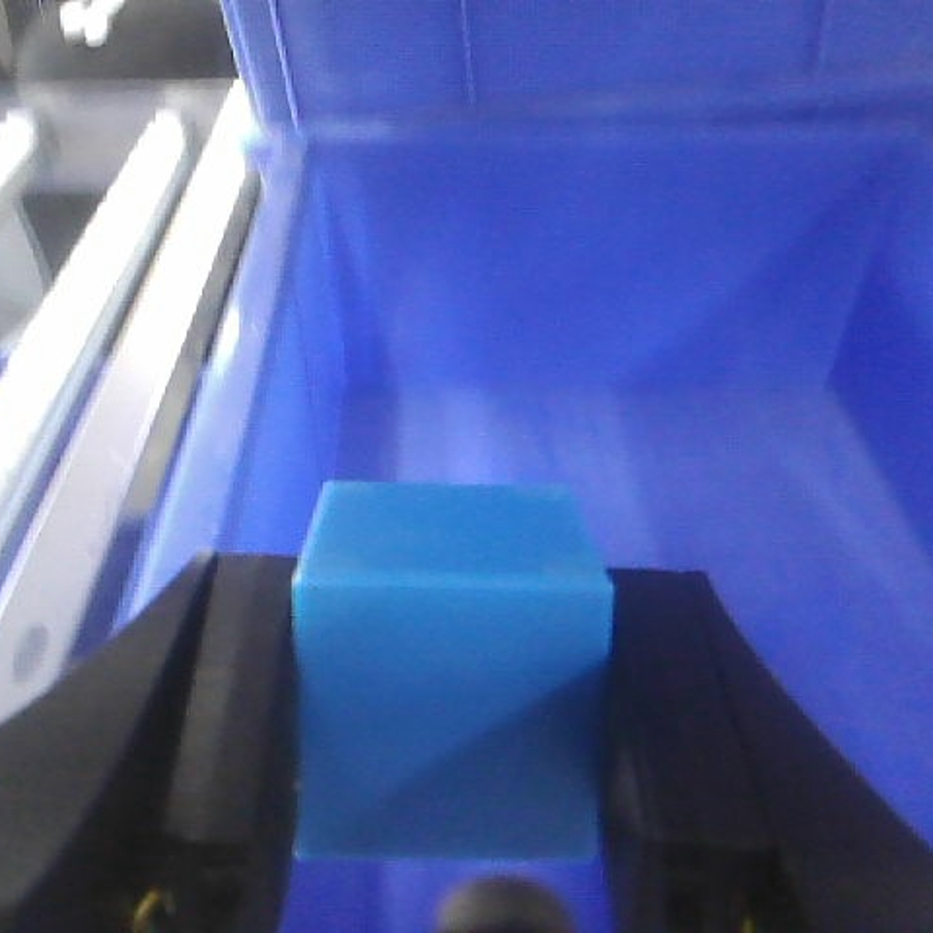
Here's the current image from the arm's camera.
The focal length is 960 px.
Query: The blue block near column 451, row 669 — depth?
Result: 102 millimetres.
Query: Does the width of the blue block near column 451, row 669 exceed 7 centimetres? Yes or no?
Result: No.
